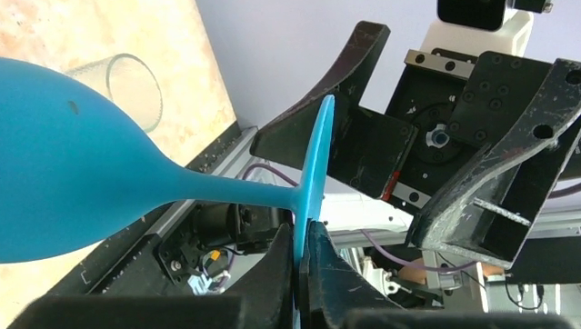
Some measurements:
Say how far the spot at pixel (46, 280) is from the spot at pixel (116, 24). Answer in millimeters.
Looks like 311 mm.
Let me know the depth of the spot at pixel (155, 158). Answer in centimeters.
Estimated at 14.4 cm.
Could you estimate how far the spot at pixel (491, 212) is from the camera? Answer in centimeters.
18.5 cm, roughly.
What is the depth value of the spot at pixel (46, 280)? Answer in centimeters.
It's about 35.6 cm away.
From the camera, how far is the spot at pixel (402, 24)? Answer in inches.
It's 26.8 in away.
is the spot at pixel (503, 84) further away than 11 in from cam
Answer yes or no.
no
